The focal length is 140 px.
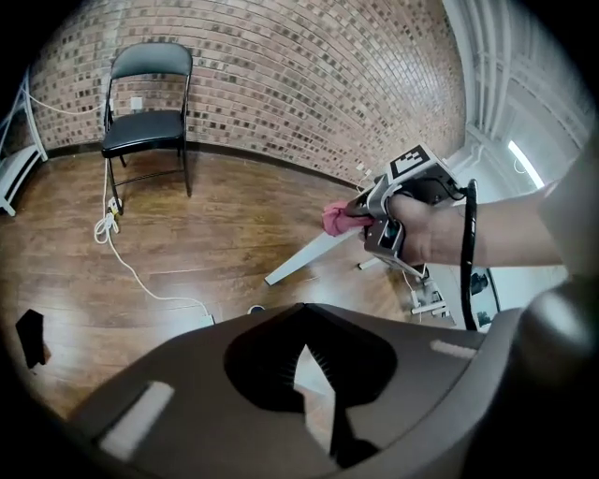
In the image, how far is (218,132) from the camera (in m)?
0.88

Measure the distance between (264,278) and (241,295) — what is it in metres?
0.15

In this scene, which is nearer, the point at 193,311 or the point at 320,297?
the point at 193,311

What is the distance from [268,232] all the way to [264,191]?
14.17 inches

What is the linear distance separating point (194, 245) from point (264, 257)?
0.39 metres

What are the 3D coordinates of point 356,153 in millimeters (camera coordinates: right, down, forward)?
(702, -1062, 1616)

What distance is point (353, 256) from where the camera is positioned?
1075mm

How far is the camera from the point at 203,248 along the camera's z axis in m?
0.66

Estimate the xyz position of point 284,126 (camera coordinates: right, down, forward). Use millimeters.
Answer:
(-153, -951, 1049)

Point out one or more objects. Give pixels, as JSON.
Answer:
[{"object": "slanted white table leg", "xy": [305, 260]}]

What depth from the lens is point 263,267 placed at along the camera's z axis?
0.75 metres

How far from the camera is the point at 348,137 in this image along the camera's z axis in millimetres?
1348

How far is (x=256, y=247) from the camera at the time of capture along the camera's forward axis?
790 millimetres

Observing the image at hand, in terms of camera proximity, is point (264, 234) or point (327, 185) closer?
point (264, 234)

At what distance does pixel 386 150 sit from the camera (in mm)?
1681

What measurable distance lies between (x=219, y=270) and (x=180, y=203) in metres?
0.50

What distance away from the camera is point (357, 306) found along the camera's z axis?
871 mm

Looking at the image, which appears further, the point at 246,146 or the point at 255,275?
the point at 246,146
